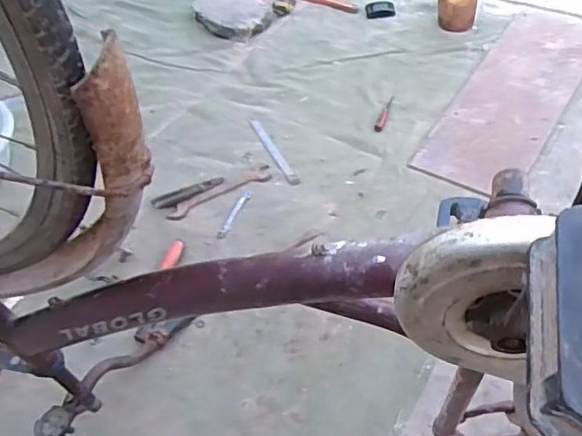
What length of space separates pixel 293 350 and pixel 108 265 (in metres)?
0.42

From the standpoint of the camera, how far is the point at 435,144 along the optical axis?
4.342 ft

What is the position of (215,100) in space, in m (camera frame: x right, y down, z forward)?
(-0.174, -0.277, 1.455)

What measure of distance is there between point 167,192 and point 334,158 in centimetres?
39.4

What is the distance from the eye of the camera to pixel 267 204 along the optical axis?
4.199 feet

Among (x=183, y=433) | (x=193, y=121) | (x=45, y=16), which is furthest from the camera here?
(x=193, y=121)

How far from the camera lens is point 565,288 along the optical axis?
0.17 m

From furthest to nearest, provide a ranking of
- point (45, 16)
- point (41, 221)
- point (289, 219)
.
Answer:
point (289, 219), point (41, 221), point (45, 16)

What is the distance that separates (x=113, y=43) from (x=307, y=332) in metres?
0.79

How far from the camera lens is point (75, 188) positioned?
0.41 metres

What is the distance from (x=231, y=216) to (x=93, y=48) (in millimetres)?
788

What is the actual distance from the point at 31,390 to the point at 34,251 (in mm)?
623

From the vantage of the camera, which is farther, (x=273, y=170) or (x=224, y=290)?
(x=273, y=170)

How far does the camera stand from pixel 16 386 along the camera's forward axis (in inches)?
40.01

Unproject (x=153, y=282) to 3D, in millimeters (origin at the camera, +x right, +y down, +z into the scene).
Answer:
(-126, 64, 536)

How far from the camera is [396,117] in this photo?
4.646 ft

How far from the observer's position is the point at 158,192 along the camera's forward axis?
1.34 metres

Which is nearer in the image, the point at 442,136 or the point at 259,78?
the point at 442,136

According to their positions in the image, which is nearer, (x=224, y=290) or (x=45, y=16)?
(x=45, y=16)

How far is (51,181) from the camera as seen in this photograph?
404 millimetres

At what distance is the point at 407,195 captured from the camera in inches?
48.54

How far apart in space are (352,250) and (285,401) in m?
0.64

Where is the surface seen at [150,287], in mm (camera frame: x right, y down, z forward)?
(-130, 69, 540)
